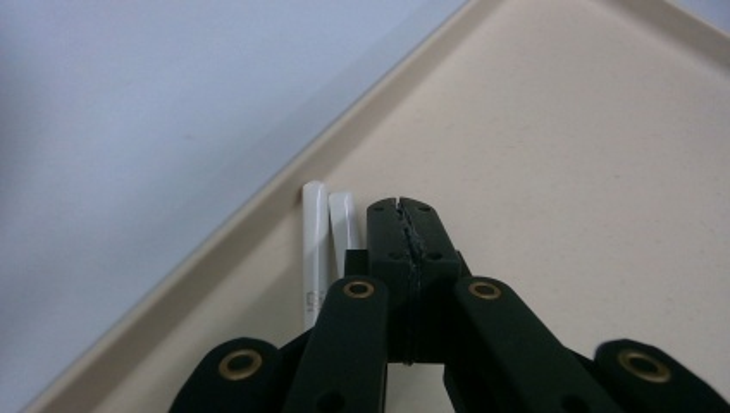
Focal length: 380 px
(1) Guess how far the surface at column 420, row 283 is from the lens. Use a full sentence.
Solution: Looking through the camera, the surface at column 420, row 283 is about 75 millimetres away.
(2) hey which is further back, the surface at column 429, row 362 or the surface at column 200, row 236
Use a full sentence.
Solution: Comparing the surface at column 200, row 236 and the surface at column 429, row 362, the more distant object is the surface at column 200, row 236.
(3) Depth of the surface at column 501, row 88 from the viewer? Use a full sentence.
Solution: Looking through the camera, the surface at column 501, row 88 is about 153 millimetres away.
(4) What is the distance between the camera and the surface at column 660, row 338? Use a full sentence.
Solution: Measured from the camera, the surface at column 660, row 338 is 118 millimetres away.
